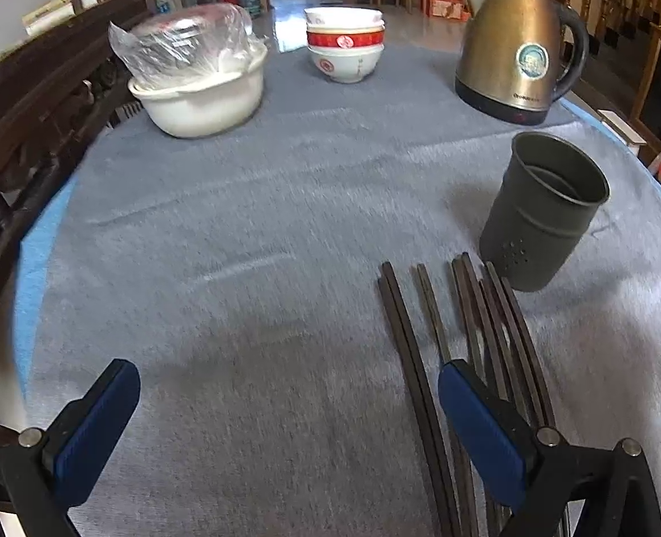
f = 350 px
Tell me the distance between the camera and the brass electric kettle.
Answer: Approximately 34.1 cm
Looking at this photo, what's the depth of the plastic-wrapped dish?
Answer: Approximately 32.3 cm
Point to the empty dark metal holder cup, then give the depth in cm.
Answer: (545, 210), 19.6 cm
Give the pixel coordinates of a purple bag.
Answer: Can't see any purple bag
